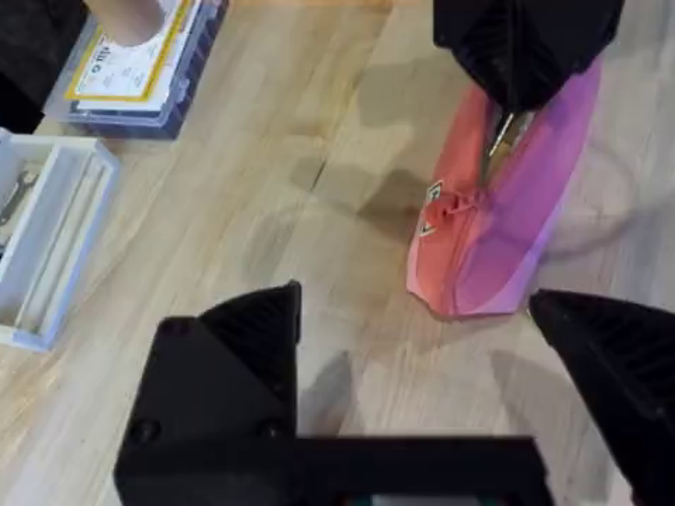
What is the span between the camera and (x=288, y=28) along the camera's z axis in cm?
50.9

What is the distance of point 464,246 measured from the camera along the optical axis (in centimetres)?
30.1

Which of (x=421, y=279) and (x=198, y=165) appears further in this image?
(x=198, y=165)

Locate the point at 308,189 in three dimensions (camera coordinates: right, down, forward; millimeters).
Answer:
(-25, -54, 429)

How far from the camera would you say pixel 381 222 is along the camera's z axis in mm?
406

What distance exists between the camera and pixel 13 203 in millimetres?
465

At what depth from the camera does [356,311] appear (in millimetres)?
379

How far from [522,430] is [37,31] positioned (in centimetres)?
156.3

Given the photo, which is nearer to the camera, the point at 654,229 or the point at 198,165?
the point at 654,229

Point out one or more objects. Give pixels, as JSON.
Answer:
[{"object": "clear box", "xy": [168, 107]}]

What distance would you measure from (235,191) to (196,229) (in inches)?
1.86

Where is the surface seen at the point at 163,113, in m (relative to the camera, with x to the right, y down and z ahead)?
(-0.156, -0.126, 0.452)

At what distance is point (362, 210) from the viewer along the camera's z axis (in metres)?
0.41

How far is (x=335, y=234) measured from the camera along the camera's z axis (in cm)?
40.8

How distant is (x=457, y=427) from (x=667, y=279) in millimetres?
171

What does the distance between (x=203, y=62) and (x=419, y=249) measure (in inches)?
12.24

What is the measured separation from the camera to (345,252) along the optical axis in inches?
15.74

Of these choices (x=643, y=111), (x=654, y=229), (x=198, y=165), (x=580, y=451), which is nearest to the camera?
(x=580, y=451)
